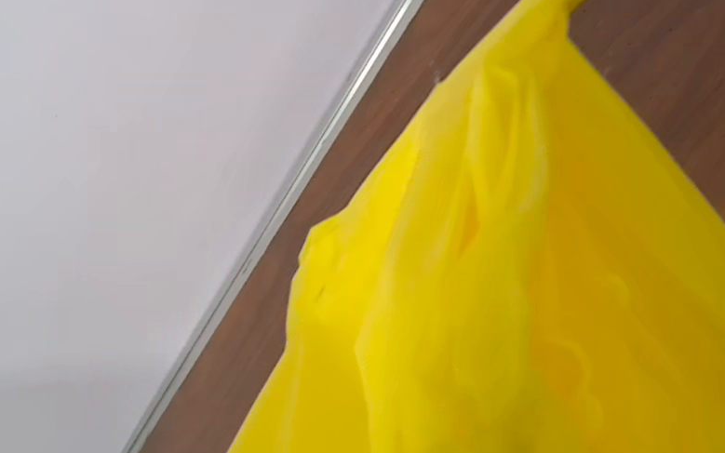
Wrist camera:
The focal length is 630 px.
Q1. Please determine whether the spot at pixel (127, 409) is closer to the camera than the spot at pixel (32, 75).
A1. no

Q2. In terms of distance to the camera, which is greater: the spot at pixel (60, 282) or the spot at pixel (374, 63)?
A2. Farther: the spot at pixel (60, 282)

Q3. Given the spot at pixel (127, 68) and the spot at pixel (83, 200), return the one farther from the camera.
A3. It's the spot at pixel (83, 200).

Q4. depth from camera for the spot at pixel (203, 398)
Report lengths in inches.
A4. The camera is 27.5 inches from the spot at pixel (203, 398).

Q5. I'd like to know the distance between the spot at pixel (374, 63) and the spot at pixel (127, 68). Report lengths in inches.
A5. The distance is about 7.5 inches.

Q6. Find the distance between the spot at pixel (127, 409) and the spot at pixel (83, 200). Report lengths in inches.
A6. Approximately 14.2 inches.

